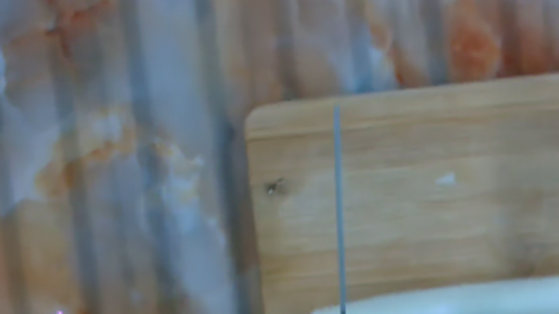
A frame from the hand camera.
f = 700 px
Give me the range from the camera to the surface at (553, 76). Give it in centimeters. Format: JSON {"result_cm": 34.9}
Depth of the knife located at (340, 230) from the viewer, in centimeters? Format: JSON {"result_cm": 36.3}
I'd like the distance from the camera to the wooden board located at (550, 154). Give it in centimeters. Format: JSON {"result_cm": 35.0}
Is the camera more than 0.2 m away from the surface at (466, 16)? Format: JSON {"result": true}
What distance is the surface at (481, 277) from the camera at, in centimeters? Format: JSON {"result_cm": 35.6}
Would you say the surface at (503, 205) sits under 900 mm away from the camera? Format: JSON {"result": true}
